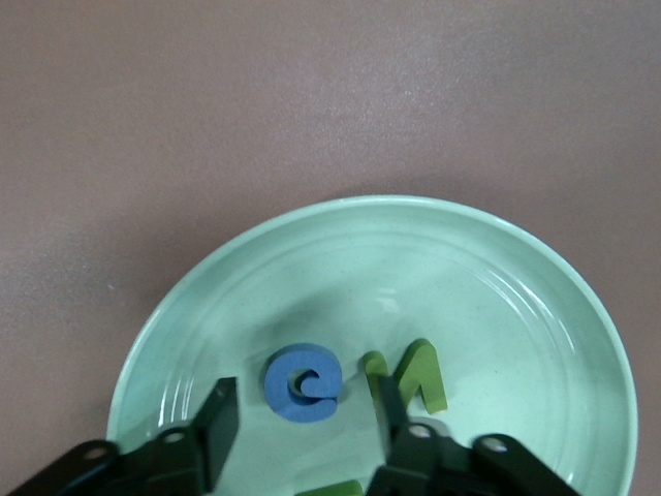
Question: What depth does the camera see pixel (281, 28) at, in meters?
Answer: Approximately 0.147 m

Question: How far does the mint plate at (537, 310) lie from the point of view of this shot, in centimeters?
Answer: Approximately 16.0 cm

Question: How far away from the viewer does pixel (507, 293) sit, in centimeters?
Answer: Approximately 16.1 cm

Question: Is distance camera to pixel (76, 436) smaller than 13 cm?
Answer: No

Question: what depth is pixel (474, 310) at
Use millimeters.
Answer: Approximately 163 mm

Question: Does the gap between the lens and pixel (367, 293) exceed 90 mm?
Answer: Yes

